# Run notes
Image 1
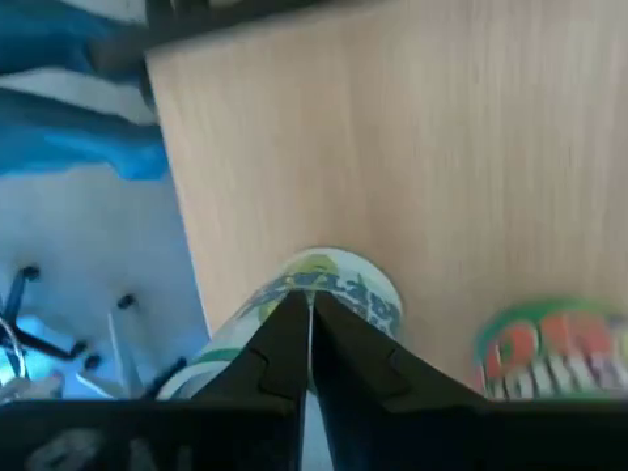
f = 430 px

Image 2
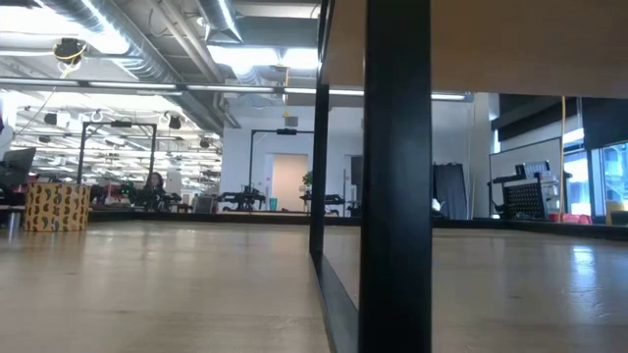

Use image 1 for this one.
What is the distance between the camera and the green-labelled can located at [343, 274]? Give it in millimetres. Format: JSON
{"answer_mm": 161}
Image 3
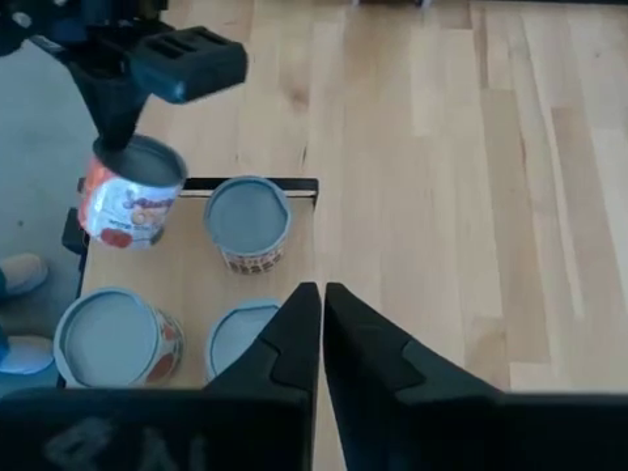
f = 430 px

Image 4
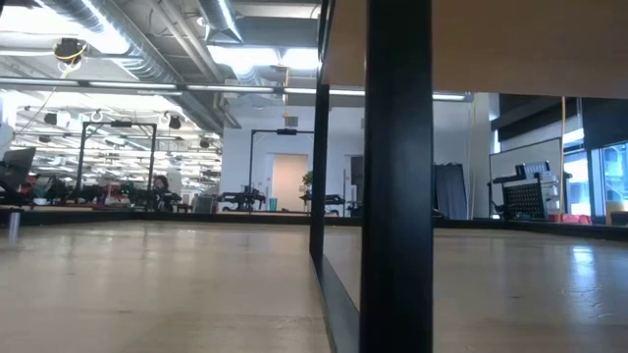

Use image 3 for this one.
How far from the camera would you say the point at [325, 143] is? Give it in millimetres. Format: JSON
{"answer_mm": 573}
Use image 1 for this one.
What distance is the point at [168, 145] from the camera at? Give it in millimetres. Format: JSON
{"answer_mm": 182}
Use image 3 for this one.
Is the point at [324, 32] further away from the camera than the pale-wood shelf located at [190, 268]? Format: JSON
{"answer": true}
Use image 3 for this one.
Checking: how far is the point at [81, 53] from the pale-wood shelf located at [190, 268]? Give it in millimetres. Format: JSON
{"answer_mm": 184}
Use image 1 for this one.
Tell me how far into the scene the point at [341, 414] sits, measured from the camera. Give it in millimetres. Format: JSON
{"answer_mm": 87}
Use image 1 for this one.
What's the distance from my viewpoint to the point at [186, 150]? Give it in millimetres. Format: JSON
{"answer_mm": 180}
